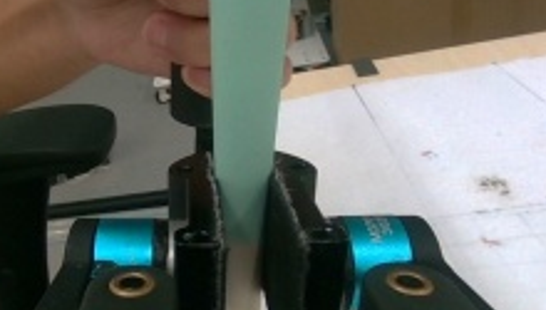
Prompt: What's the camera's distance to point (539, 239)?
(A) 211 mm
(B) 730 mm
(C) 319 mm
(D) 482 mm
Response: C

Prompt: Taking depth into account, what's the distance between point (510, 3) and point (75, 147)?
(A) 937 mm
(B) 236 mm
(C) 1869 mm
(D) 470 mm
Response: C

Prompt: Depth reading at point (510, 3)?
(A) 1331 mm
(B) 1946 mm
(C) 910 mm
Response: B

